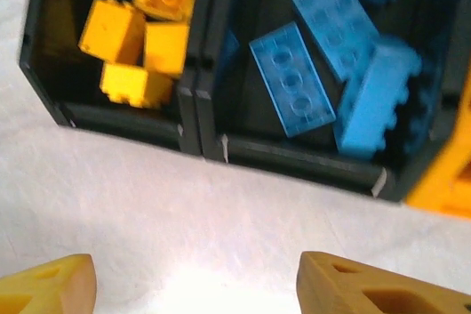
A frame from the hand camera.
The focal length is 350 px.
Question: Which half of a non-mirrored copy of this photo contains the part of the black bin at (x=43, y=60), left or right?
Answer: left

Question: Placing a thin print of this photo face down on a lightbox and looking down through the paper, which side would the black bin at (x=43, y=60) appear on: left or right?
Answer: right

